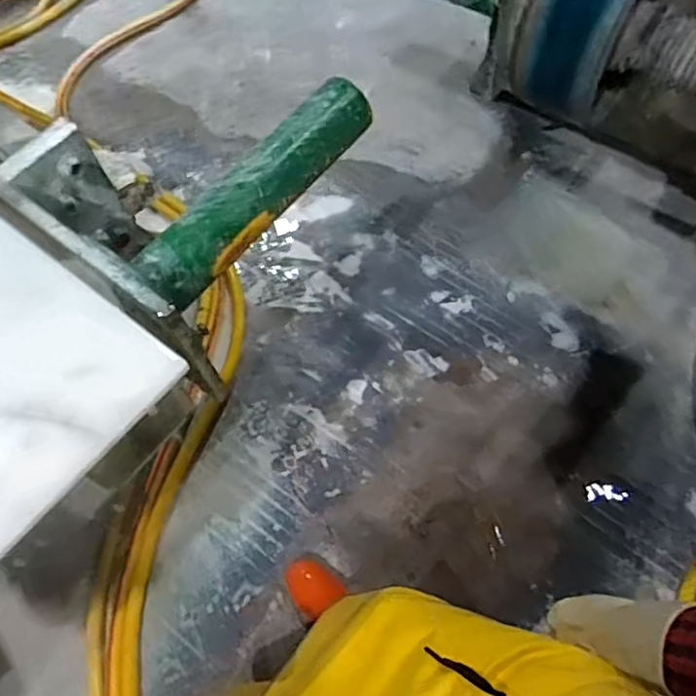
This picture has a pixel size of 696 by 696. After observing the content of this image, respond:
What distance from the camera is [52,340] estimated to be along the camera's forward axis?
0.615 m

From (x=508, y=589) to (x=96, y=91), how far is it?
1709 mm

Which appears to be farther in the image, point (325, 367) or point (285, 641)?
point (325, 367)

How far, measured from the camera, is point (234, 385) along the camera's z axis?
4.651 ft

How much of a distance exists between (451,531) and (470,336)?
455mm

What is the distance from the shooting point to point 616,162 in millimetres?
1630

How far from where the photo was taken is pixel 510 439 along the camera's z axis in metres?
1.319

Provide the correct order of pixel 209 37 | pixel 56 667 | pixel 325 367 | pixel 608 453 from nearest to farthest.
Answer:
pixel 56 667, pixel 608 453, pixel 325 367, pixel 209 37

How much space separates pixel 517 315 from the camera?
1.480 metres

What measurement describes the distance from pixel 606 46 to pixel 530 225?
2.446 ft

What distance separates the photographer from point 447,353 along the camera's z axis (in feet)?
4.737

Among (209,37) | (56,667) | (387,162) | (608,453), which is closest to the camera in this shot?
(56,667)

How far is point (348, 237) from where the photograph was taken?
1.628 metres

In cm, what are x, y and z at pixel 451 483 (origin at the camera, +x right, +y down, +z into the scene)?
(21.2, 27.8, 130.7)

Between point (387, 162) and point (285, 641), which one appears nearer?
point (285, 641)

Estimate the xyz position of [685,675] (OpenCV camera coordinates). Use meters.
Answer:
(0.239, 0.232, 0.442)

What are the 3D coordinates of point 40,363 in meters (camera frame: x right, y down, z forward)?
(-0.287, 0.015, 0.605)

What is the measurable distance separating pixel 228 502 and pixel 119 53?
1452 mm

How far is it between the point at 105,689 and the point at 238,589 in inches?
11.27

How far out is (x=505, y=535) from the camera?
1.243 metres

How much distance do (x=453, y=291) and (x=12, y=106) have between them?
54.74 inches

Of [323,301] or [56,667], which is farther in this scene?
[323,301]

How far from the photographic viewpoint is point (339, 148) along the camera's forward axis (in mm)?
901
